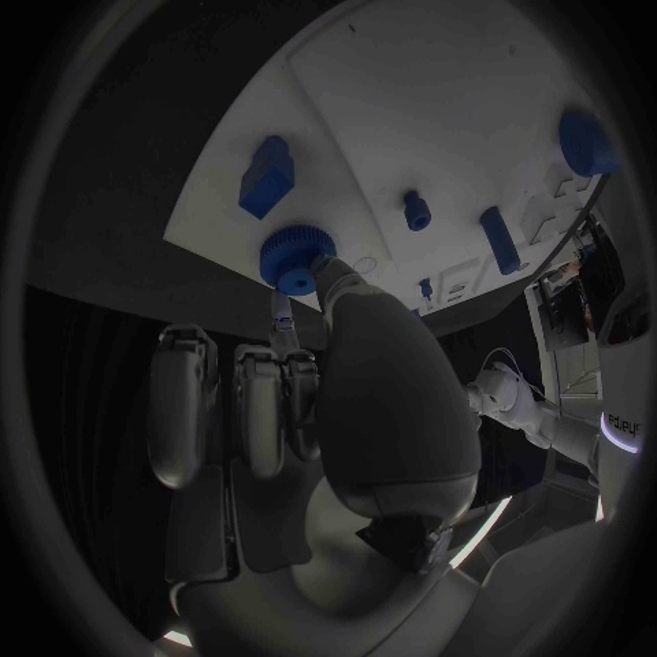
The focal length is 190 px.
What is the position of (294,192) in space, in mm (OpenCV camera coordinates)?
(-16, -61, 91)

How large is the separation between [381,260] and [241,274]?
0.127 meters

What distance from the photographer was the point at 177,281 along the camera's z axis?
5.56 inches

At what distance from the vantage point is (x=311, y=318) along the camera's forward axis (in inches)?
10.73

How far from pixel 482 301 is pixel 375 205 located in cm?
43.2

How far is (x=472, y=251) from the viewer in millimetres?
158

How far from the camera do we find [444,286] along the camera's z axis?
0.216 meters

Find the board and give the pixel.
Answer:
(397, 96)

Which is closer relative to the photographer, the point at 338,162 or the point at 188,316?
the point at 338,162

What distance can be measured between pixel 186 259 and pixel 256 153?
101 mm

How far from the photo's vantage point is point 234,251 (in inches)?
4.81

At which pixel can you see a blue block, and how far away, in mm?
(267, 174), 56 mm

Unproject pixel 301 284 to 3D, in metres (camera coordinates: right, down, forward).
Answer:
(-0.018, -0.028, 0.143)

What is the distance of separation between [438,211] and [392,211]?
0.108 ft

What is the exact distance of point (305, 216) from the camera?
10.8 centimetres

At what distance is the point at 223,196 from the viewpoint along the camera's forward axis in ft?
0.271

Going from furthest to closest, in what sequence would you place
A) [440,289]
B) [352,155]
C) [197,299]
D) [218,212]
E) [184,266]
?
[440,289] > [197,299] > [184,266] > [218,212] > [352,155]

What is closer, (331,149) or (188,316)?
(331,149)

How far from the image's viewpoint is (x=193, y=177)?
2.71 inches

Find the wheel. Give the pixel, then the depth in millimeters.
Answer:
(296,255), 117 millimeters
